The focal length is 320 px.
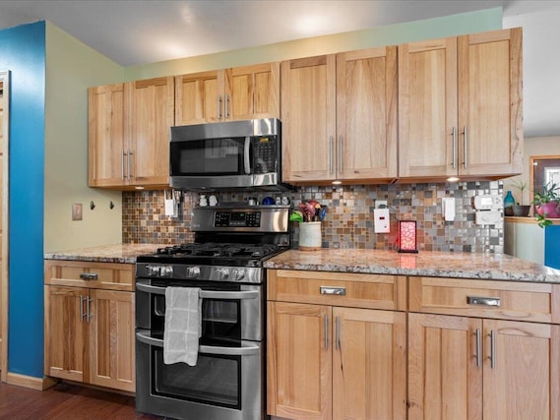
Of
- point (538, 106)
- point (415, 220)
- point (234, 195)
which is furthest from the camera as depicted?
point (538, 106)

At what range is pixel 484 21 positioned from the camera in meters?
2.01

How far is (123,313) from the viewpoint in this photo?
199 cm

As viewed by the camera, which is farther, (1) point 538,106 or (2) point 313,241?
(1) point 538,106

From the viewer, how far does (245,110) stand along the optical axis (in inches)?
85.1

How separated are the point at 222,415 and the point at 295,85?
1.98m

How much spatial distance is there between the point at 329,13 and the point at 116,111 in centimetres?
170

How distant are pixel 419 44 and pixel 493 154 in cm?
77

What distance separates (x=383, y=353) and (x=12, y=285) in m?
2.52

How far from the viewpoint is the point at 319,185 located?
2306mm

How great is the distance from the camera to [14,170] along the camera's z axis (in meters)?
2.32

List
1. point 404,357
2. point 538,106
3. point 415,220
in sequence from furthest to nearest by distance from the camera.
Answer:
point 538,106 → point 415,220 → point 404,357

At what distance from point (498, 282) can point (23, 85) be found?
3.17 metres

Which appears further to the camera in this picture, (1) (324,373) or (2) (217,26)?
(2) (217,26)

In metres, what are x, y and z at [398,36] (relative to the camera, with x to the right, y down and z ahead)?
(0.83, -1.21, 2.19)

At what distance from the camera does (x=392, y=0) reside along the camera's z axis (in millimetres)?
1927

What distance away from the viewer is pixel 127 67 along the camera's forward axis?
2904 mm

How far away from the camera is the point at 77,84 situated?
97.6 inches

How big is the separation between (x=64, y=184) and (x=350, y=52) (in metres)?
2.19

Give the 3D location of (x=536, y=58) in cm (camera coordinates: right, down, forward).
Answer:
(238, -140, 283)

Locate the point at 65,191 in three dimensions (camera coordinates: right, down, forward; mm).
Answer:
(-1555, -136, 2375)

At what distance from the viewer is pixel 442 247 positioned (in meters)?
2.09

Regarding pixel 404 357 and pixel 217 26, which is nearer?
pixel 404 357
